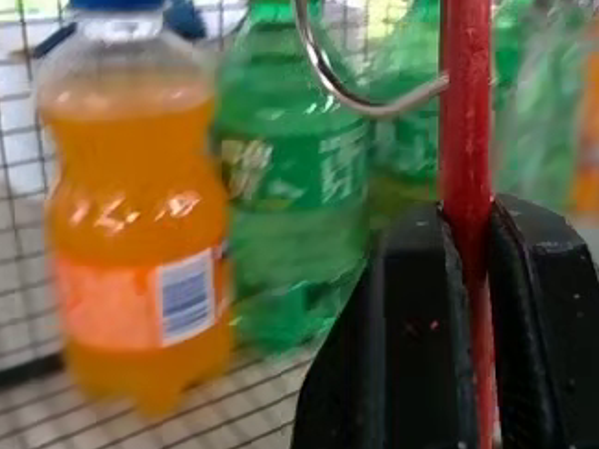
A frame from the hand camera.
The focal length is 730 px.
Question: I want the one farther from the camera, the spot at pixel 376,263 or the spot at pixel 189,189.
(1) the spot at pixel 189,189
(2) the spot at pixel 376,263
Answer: 1

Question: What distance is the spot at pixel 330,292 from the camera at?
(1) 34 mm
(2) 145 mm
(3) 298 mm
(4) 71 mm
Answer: 3

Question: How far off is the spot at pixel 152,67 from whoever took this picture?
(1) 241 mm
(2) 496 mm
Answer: 1

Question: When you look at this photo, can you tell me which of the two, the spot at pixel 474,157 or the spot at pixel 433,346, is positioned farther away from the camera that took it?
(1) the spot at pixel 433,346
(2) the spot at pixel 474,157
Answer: 2

